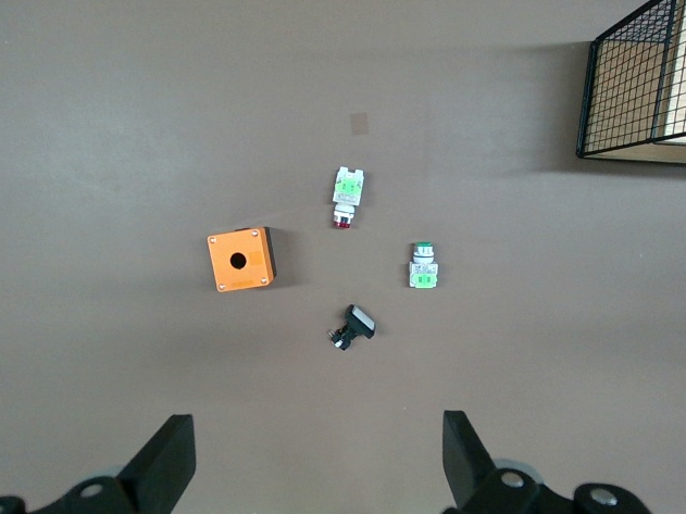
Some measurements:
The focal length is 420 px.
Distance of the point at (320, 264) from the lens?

62.5 centimetres

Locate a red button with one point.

(347, 193)

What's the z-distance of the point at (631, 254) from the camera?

61.2 centimetres

